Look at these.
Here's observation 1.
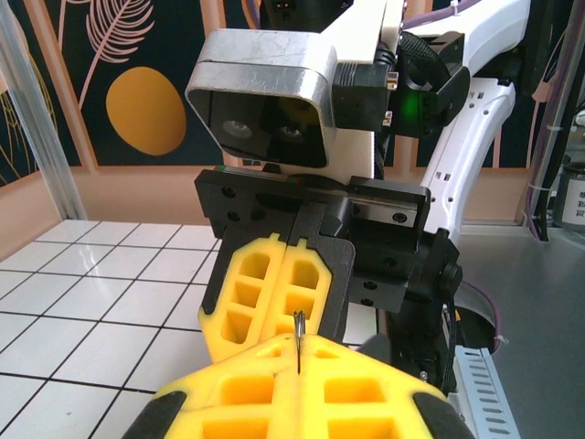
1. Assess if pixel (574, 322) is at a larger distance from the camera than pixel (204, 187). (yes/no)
yes
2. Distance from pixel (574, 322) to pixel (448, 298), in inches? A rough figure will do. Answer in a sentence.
The real-world distance between pixel (448, 298) and pixel (574, 322) is approximately 8 in.
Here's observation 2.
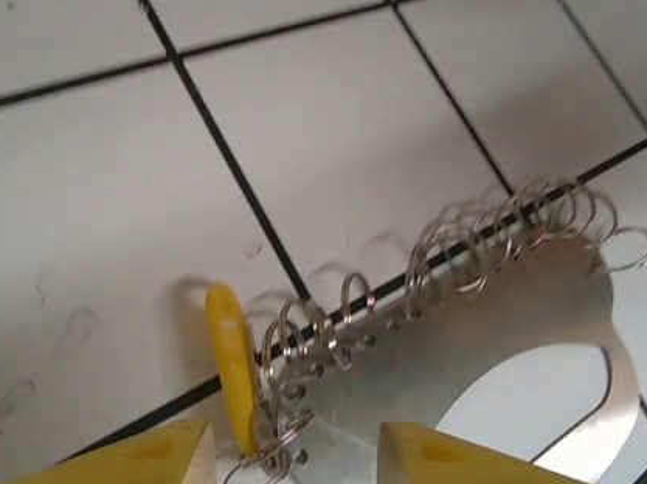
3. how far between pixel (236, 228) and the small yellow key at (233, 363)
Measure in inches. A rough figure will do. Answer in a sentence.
distance from pixel (236, 228) to the small yellow key at (233, 363) is roughly 2 in
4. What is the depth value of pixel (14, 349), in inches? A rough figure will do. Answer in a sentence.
Pixel (14, 349) has a depth from the camera of 6 in.
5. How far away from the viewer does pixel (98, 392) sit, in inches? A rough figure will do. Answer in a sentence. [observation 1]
The camera is separated from pixel (98, 392) by 16 in.
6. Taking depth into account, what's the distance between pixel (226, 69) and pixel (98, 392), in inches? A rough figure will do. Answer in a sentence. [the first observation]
A string stretched from pixel (226, 69) to pixel (98, 392) would measure 18 in.
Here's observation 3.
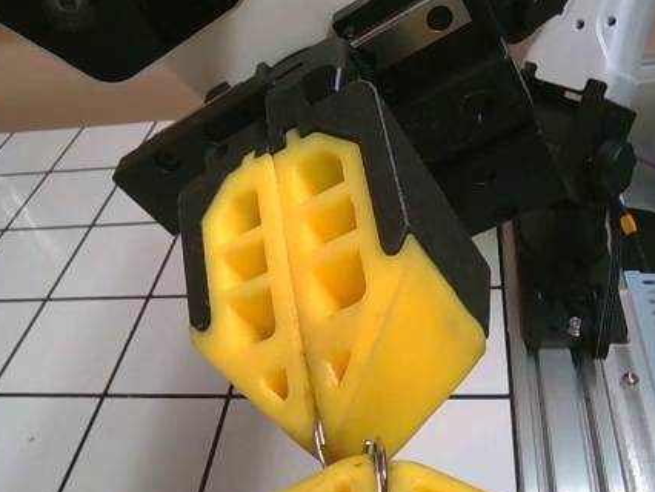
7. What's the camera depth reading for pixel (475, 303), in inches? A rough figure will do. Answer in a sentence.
Pixel (475, 303) lies at roughly 5 in from the camera.
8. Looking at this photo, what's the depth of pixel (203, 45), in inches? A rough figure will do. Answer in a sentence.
From where the picture was taken, pixel (203, 45) is about 6 in away.
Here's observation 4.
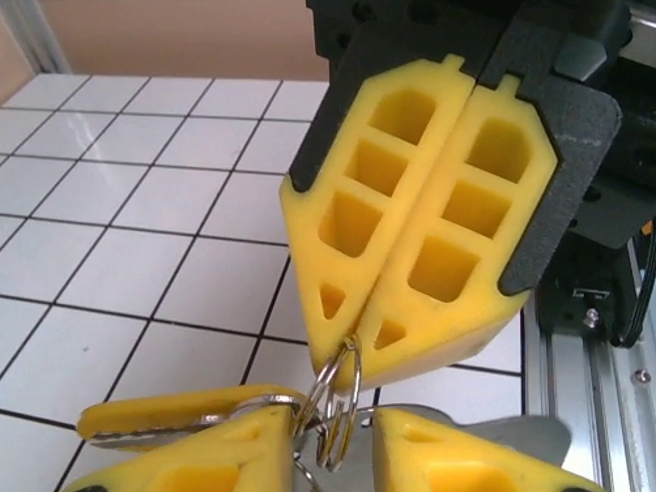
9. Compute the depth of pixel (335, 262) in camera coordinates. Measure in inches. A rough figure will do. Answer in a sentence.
The depth of pixel (335, 262) is 4 in.
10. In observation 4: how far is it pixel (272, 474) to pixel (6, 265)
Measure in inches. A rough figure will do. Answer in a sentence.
As the crow flies, pixel (272, 474) to pixel (6, 265) is 21 in.
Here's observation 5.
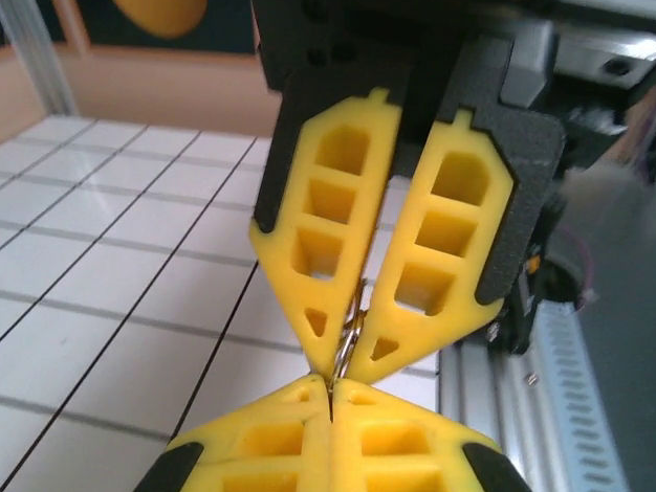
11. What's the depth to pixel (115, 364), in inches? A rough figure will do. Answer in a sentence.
Seen from the camera, pixel (115, 364) lies at a depth of 14 in.
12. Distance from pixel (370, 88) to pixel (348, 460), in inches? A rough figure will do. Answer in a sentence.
Pixel (348, 460) and pixel (370, 88) are 3 in apart.
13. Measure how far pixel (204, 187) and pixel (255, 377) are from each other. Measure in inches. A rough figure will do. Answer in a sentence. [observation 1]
The Euclidean distance from pixel (204, 187) to pixel (255, 377) measures 4 in.
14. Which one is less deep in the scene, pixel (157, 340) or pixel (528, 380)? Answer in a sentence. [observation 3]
Measured from the camera, the closer of pixel (157, 340) and pixel (528, 380) is pixel (528, 380).
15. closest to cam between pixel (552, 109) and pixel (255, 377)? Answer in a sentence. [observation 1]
Of pixel (552, 109) and pixel (255, 377), the shallower in depth is pixel (255, 377).
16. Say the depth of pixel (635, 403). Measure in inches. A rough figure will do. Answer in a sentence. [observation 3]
The image puts pixel (635, 403) at a depth of 15 in.
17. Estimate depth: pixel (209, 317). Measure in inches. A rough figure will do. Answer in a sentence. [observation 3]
Pixel (209, 317) appears at a camera distance of 5 in.
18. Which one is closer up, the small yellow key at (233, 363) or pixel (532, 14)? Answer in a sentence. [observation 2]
Of the small yellow key at (233, 363) and pixel (532, 14), the lower depth value goes to the small yellow key at (233, 363).
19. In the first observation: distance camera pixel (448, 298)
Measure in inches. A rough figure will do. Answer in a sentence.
Pixel (448, 298) has a depth from the camera of 16 in.
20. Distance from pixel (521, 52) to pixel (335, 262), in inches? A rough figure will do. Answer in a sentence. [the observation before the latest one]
Measured point to point, pixel (335, 262) and pixel (521, 52) are 2 in apart.
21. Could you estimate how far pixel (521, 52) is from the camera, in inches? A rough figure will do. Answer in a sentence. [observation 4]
Pixel (521, 52) has a depth from the camera of 4 in.
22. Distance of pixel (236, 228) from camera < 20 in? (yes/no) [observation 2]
yes
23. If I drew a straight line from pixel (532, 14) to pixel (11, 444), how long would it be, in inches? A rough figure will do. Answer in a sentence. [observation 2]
Measured in 3D, the distance from pixel (532, 14) to pixel (11, 444) is 11 in.
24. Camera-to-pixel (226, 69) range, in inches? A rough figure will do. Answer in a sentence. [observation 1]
Pixel (226, 69) has a depth from the camera of 4 in.
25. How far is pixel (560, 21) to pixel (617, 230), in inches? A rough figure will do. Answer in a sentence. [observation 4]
The 3D distance between pixel (560, 21) and pixel (617, 230) comes to 3 in.
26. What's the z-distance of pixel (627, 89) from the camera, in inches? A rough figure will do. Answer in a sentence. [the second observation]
The estimated depth of pixel (627, 89) from the camera is 12 in.
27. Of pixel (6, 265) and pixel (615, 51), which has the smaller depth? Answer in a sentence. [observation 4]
From the camera's viewpoint, the closer of pixel (6, 265) and pixel (615, 51) is pixel (615, 51).
